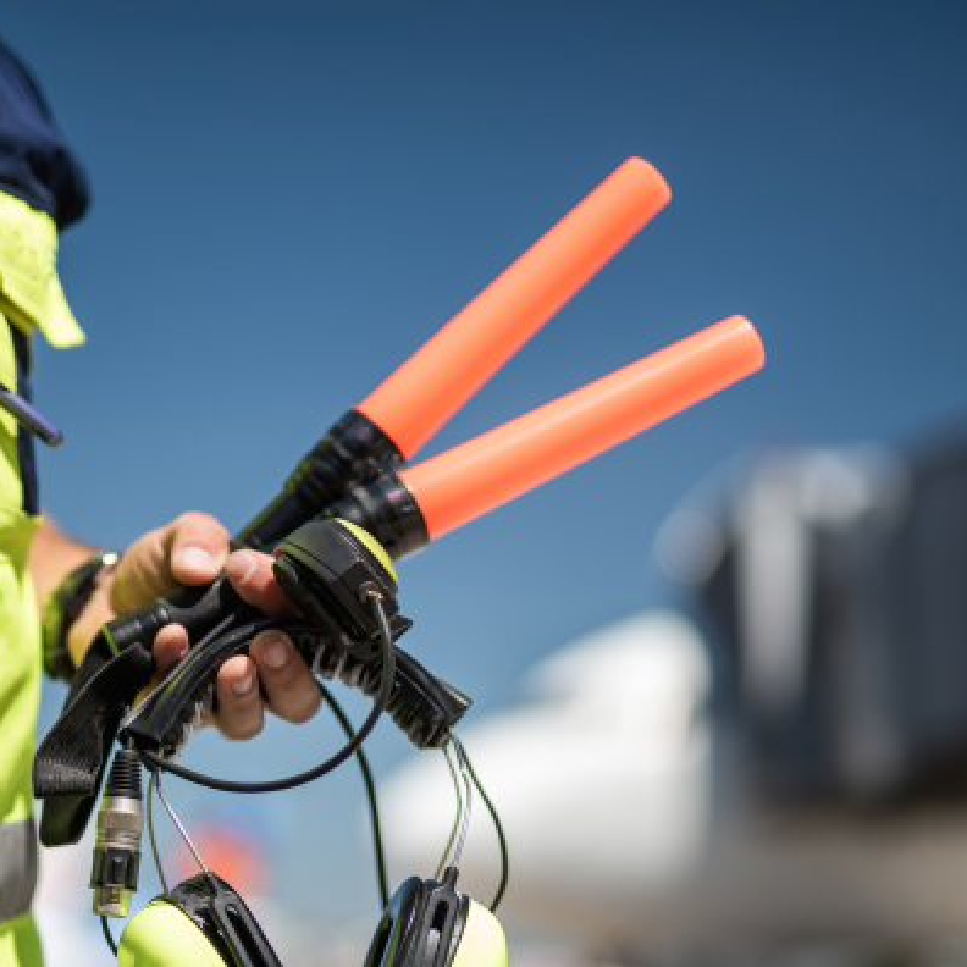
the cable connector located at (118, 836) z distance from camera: 86 centimeters
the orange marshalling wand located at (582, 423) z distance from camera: 98 centimeters
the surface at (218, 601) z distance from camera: 97 centimeters
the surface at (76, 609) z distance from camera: 117 centimeters
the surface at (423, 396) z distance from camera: 102 centimeters
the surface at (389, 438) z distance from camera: 102 centimeters
